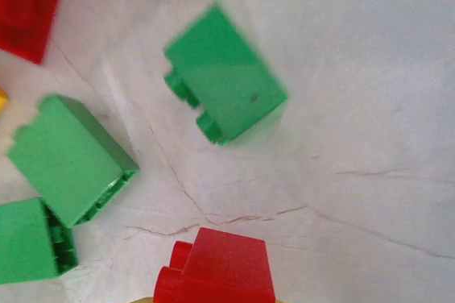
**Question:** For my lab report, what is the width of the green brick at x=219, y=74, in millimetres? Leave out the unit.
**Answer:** 31

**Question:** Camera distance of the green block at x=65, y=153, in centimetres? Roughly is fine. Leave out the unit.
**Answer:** 11

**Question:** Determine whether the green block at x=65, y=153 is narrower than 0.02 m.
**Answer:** nope

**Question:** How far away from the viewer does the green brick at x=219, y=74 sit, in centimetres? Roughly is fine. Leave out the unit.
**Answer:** 8

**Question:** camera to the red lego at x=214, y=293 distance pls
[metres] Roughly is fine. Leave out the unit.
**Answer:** 0.06

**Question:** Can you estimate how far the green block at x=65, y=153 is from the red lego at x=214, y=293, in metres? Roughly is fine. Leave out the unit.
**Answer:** 0.08

